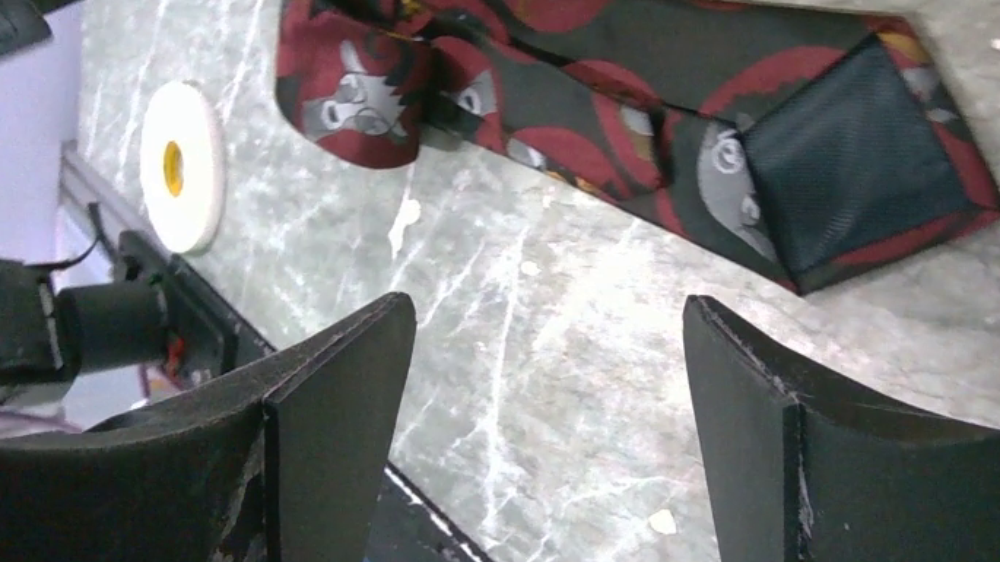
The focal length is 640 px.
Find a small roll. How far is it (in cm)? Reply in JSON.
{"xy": [180, 139], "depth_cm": 44.3}
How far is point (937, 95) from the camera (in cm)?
16.0
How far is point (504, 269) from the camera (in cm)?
26.7
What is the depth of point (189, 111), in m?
0.436
